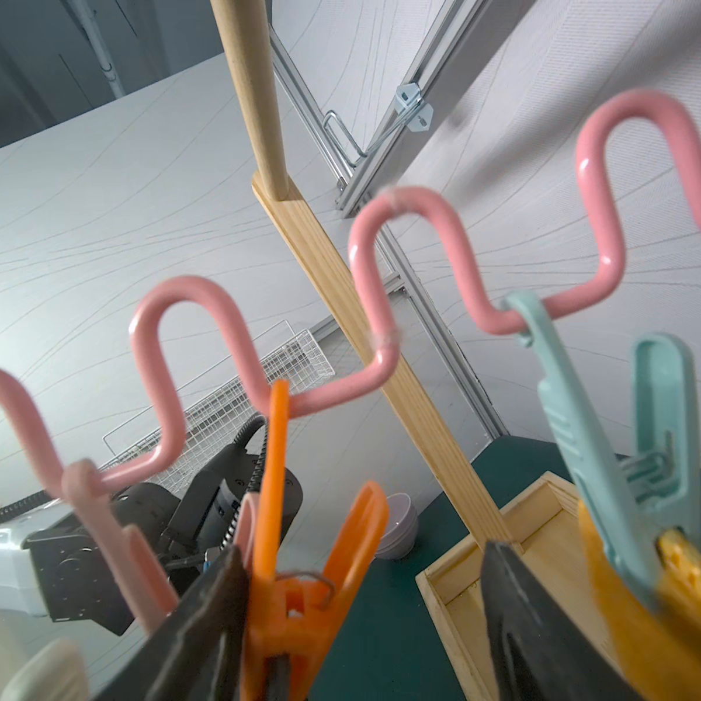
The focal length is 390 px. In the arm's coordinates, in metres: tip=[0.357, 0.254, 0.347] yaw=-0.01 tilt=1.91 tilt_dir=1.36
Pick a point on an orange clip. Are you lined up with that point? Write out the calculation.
Orange clip: pixel (273, 485)
Where the gripper would land if lowered straight down: (359, 567)
Gap right in the image ≈ -0.008 m
Gap up in the image ≈ -0.003 m
Image right, in the arm's axes = (cos(yaw), sin(yaw)) = (cos(-0.01), sin(-0.01)) = (1.000, -0.010)
Image up, in the arm's axes = (-sin(yaw), cos(yaw)) = (0.010, 1.000)
Move = gap right * image right + gap up * image up = -0.008 * (1.000, -0.010) + (-0.003) * (0.010, 1.000) = (-0.008, -0.003) m
Target = tip + move = (0.357, 0.254) + (-0.008, -0.003) = (0.349, 0.251) m
Distance to move = sqrt((-0.008)^2 + (-0.003)^2) = 0.009 m
Lined up (within 0.02 m)? 0.009 < 0.02, so yes
